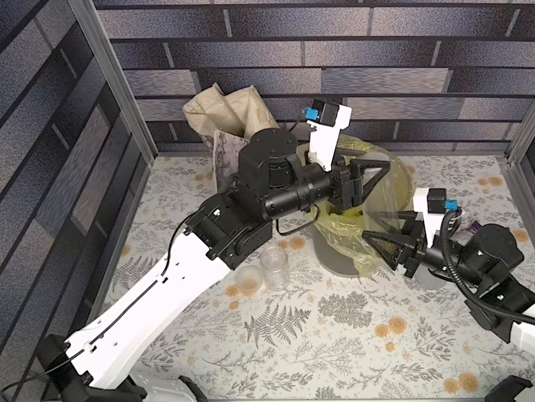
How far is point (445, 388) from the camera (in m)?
0.800
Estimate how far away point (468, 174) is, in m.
1.188
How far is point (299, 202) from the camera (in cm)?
51.1
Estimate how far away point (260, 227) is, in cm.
46.1
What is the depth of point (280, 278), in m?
0.946
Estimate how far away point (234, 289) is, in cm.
94.3
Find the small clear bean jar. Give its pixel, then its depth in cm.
(277, 275), 93.9 cm
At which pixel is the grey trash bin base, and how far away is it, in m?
(341, 261), 0.719 m
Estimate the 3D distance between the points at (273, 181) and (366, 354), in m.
0.566
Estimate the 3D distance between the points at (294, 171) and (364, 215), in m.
0.218
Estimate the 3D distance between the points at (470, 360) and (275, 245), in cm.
54.0
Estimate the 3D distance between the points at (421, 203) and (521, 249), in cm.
61.1
